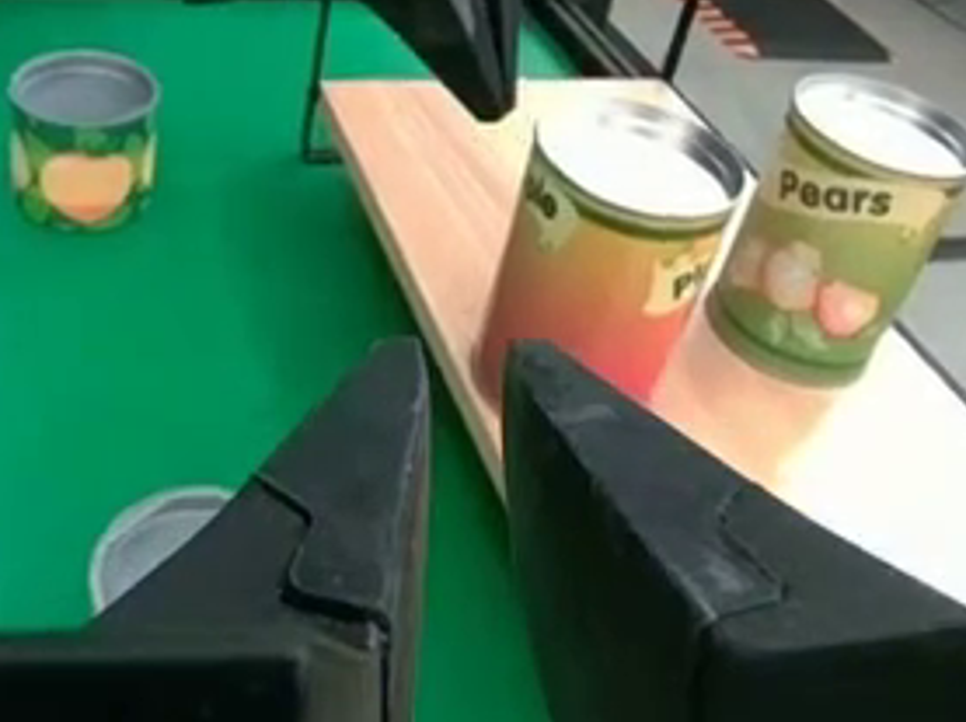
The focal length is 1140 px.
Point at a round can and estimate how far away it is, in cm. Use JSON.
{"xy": [880, 158], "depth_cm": 38.0}
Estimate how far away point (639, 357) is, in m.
0.375
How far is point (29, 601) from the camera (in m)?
0.354
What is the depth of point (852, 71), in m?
2.869
